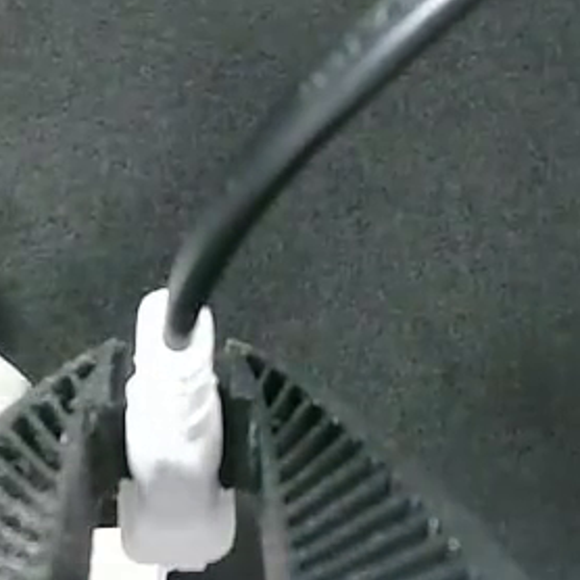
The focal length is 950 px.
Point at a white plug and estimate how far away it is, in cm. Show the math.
Position in the image: (178, 514)
Edges: (126, 430), (222, 430)
Span in the image = 222 - 126 = 96 px
Actual span: about 1.2 cm
Distance = focal length * actual span / span in the image = 950 * 1.2 / 96 = 11.9 cm
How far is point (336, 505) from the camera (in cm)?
9.8
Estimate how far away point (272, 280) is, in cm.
21.9
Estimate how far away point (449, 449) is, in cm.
19.4
